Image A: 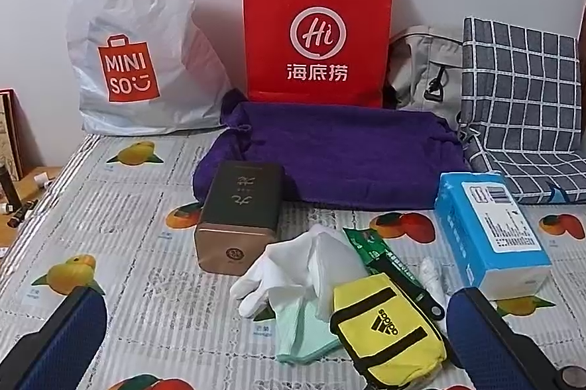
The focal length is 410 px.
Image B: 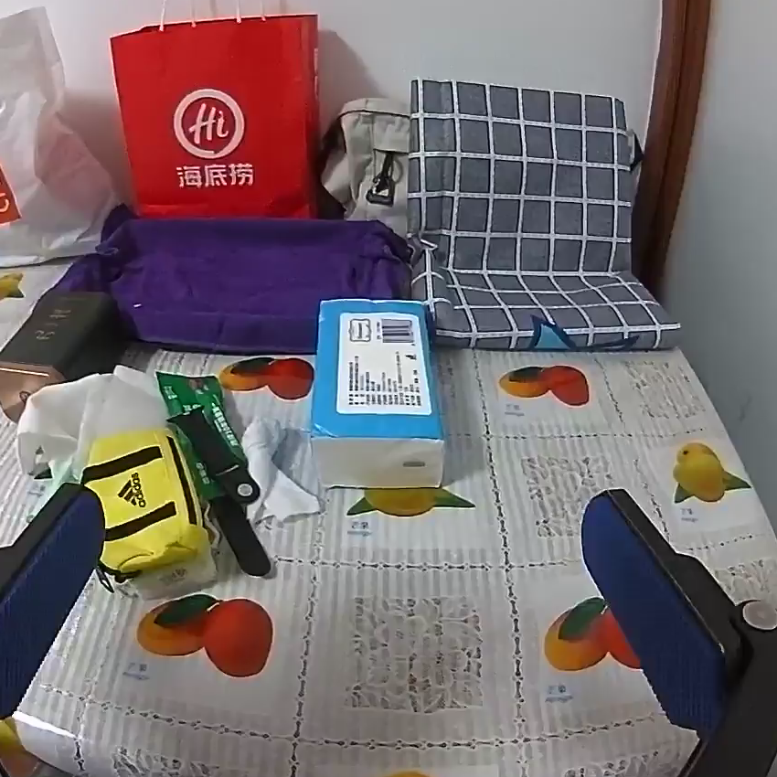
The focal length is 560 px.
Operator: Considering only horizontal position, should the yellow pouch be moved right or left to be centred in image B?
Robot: Right
